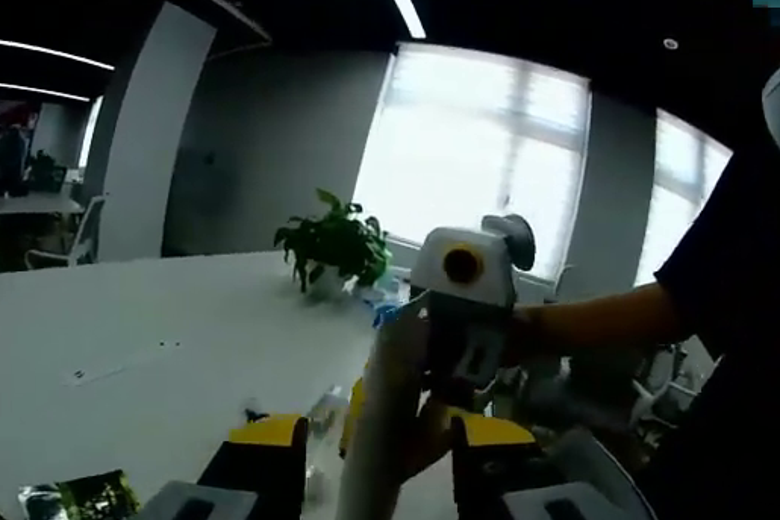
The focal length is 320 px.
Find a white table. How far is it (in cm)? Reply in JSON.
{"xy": [117, 363], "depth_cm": 39.8}
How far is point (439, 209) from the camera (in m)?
2.547
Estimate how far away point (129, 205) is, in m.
2.200
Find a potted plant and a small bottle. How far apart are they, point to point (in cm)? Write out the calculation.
Potted plant: pixel (341, 246), depth ≈ 104.9 cm
Small bottle: pixel (321, 410), depth ≈ 45.1 cm
Difference in the image plane ≈ 29.4 cm
Depth difference = 104.9 - 45.1 = 59.8 cm
Straight-line distance = sqrt(difference in the image plane^2 + depth difference^2) = sqrt(29.4^2 + 59.8^2) = 66.6 cm
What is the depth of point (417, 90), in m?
2.510
